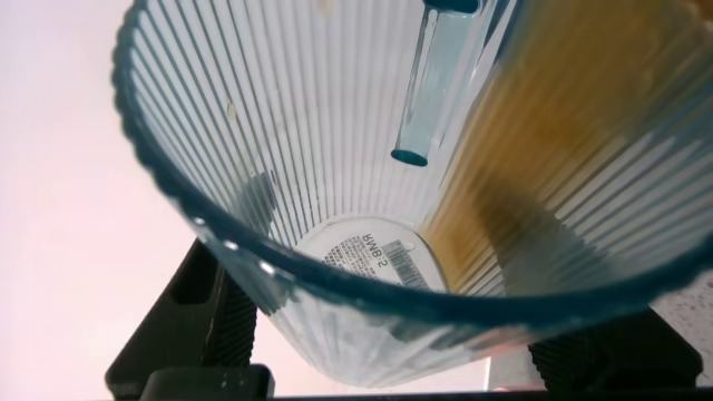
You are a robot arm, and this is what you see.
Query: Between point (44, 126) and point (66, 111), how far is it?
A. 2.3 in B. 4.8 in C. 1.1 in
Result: C.
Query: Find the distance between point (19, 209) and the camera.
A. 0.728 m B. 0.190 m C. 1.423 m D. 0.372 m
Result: D.
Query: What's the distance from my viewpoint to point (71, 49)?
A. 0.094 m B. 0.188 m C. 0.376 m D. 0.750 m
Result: C.
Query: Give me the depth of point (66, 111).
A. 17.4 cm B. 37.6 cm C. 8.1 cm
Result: B.
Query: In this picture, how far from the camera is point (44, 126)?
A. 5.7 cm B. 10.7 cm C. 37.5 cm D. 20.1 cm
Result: C.
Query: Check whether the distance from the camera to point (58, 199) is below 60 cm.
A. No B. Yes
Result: B.
